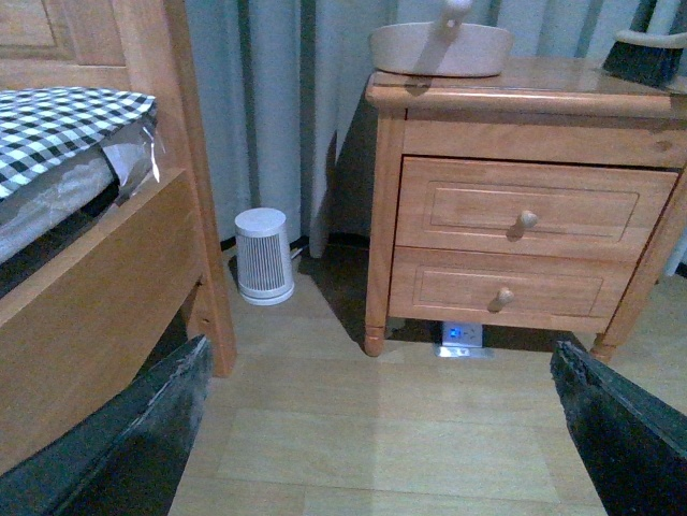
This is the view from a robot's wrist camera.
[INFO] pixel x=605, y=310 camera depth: 0.714 meters
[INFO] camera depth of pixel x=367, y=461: 0.663 meters
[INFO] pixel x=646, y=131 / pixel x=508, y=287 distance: 0.292 meters
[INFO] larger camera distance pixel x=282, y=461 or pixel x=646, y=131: Pixel x=282, y=461
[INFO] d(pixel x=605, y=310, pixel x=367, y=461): 0.467 meters
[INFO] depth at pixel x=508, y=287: 0.716 meters
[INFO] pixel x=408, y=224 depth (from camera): 0.676 meters
